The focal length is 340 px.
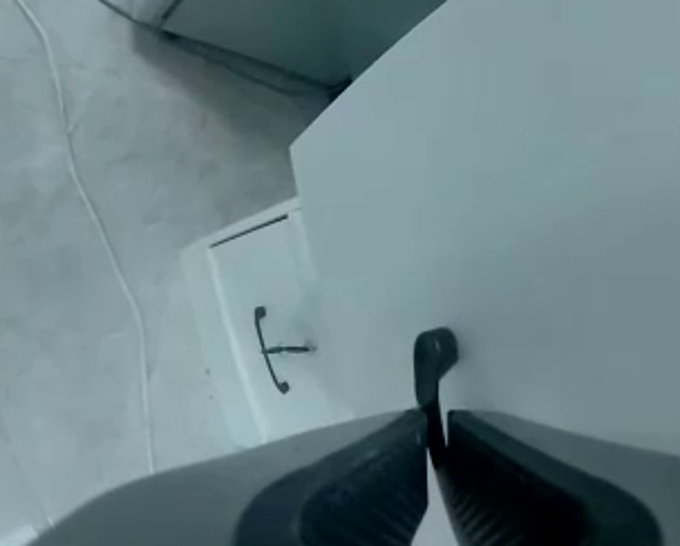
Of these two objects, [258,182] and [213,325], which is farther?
[258,182]

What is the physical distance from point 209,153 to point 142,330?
31.0 centimetres

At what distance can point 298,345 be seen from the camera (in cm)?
39.7

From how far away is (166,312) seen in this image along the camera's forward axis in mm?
502

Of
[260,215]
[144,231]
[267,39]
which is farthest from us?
[267,39]

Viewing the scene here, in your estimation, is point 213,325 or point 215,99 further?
point 215,99

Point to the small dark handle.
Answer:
(435,359)

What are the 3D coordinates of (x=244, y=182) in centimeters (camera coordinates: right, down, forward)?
(-18.2, -16.6, 63.4)

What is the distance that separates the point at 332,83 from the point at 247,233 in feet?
1.900

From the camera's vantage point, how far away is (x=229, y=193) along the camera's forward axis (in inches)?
23.84

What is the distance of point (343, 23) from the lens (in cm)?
55.9

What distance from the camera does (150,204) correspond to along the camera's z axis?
1.645 feet

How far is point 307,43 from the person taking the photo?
0.611 m

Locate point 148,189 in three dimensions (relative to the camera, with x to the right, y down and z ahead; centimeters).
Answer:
(-29.5, -12.0, 50.0)

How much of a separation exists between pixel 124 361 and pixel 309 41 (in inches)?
25.12

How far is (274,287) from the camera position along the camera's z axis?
40.5 cm

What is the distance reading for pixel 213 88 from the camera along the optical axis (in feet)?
1.939

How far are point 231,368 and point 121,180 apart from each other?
311 mm
